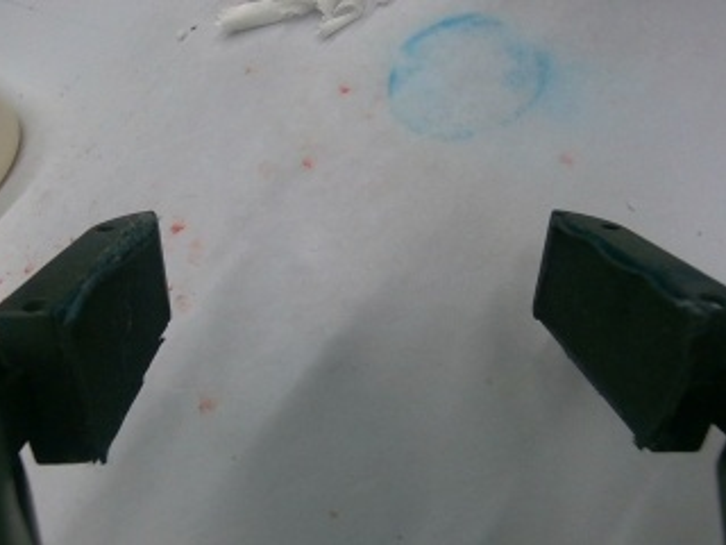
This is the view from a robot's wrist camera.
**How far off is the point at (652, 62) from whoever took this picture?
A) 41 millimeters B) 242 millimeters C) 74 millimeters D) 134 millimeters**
D)

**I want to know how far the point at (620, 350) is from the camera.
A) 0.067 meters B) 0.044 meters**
A)

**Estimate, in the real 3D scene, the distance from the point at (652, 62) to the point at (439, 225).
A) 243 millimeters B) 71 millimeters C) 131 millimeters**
B)

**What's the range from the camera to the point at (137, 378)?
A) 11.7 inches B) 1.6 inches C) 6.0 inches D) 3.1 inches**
D)

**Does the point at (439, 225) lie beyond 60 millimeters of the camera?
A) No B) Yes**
B)

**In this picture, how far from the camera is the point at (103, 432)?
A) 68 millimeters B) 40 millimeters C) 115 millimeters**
A)

